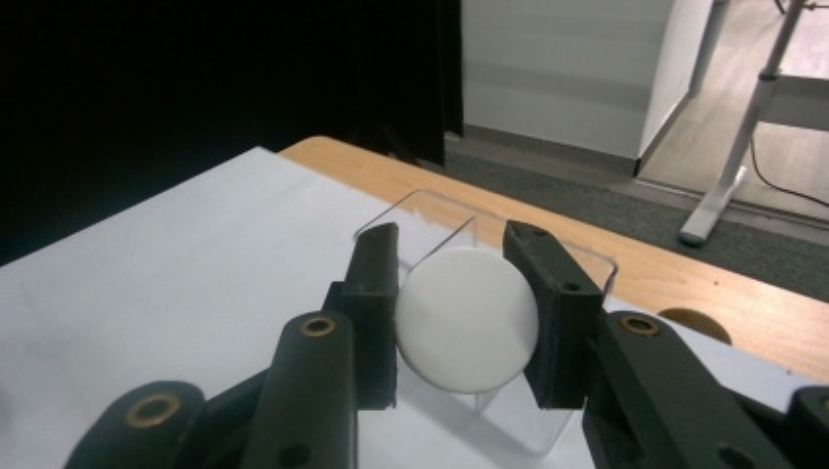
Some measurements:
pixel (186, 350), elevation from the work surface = 0.0 inches
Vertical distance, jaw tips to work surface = 6.7 inches
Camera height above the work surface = 9.4 inches
